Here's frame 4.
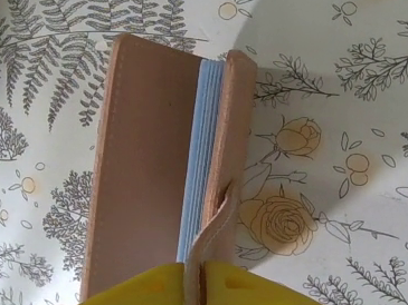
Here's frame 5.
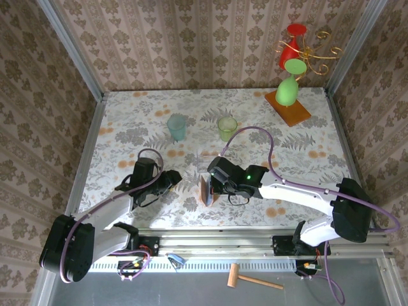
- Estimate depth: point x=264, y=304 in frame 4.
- about 7.4 cm
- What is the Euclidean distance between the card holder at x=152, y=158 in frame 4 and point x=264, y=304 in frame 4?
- about 9.2 cm
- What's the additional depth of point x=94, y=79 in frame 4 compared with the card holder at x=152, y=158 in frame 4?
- about 6.3 cm
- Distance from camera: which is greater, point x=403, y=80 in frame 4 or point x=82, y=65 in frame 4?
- point x=82, y=65 in frame 4
